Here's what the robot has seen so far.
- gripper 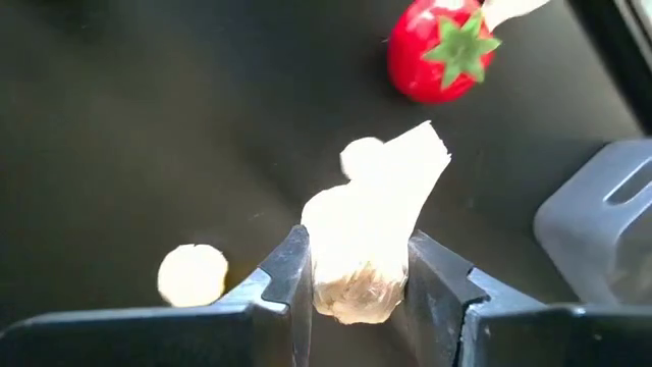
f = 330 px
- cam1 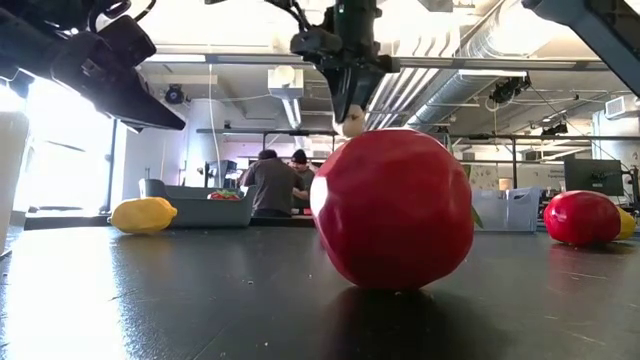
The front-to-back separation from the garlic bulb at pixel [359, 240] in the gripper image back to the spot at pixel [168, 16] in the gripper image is 13 cm.
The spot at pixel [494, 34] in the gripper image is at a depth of 27 cm.
